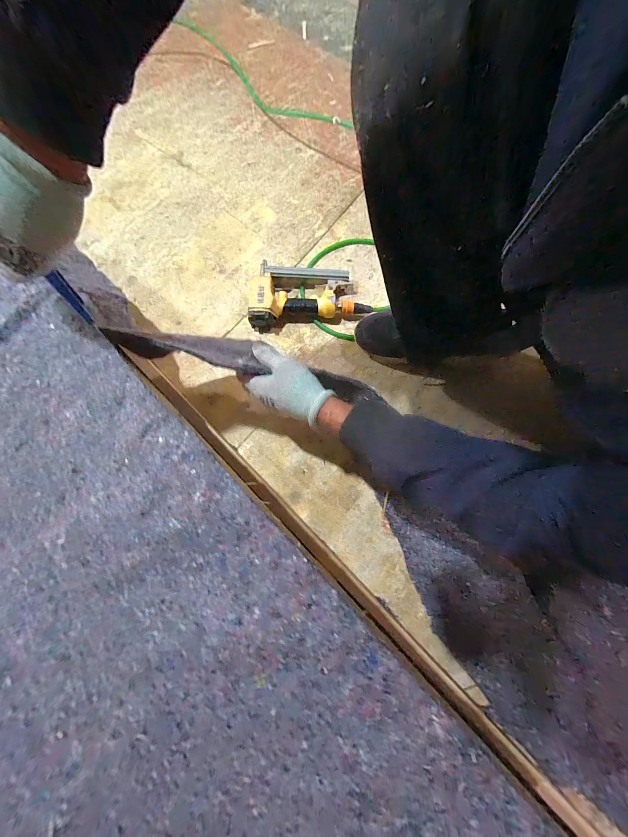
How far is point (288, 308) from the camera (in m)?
0.522
